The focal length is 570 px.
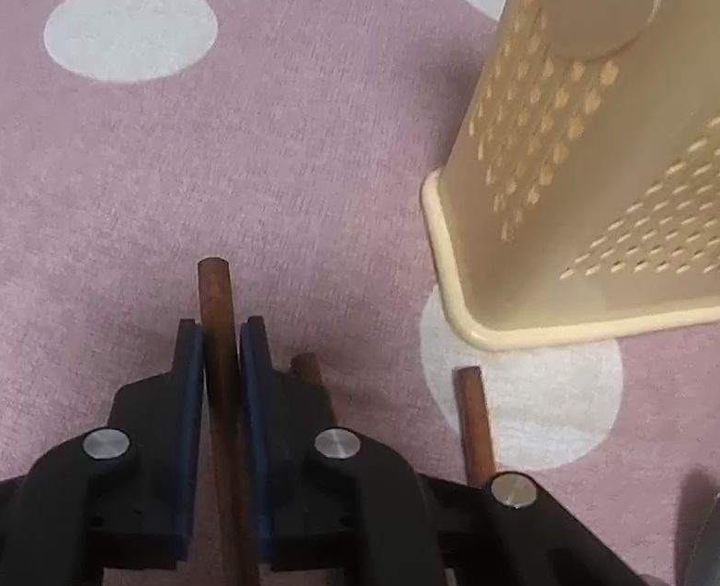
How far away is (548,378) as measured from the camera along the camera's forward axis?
0.535 ft

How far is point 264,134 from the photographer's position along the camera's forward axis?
0.180 m

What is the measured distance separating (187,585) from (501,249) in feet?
0.354

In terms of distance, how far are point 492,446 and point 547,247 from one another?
0.055 m

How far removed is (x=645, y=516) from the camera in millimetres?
149

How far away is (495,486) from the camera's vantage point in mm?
76

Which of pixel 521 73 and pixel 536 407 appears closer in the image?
pixel 521 73

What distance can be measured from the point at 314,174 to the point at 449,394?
0.080 m

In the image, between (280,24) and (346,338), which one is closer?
(346,338)

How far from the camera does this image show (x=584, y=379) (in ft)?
0.543

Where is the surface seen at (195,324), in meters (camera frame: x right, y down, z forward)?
(-0.034, 0.007, 0.115)

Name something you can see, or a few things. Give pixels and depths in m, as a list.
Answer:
- beige perforated utensil holder [676,31]: 0.072 m
- pink dotted tablecloth [54,171]: 0.154 m
- brown wooden chopstick [216,308]: 0.126 m

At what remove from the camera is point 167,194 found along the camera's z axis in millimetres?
160

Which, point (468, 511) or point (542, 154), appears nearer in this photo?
point (468, 511)

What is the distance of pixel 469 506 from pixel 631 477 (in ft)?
0.348

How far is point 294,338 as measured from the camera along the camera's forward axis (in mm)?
150

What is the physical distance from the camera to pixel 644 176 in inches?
3.84

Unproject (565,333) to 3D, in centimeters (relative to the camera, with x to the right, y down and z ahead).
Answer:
(6.3, 1.4, 16.6)
